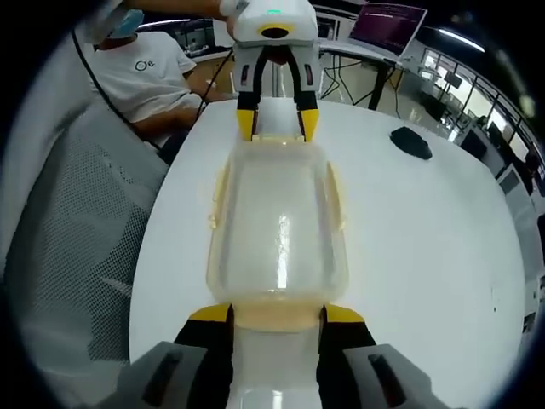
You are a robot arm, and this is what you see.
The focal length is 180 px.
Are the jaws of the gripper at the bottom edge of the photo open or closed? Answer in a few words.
Open, with the jaws apart
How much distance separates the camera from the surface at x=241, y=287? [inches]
5.7
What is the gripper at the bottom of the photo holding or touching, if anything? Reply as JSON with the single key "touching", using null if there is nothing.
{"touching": "translucent plastic container"}
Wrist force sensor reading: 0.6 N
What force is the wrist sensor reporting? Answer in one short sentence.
The wrist force sensor reads 0.6 N.
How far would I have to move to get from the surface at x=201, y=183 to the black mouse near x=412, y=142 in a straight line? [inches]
14.9
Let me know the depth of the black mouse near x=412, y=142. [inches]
9.8
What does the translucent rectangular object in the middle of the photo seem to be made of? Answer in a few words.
Translucent plastic
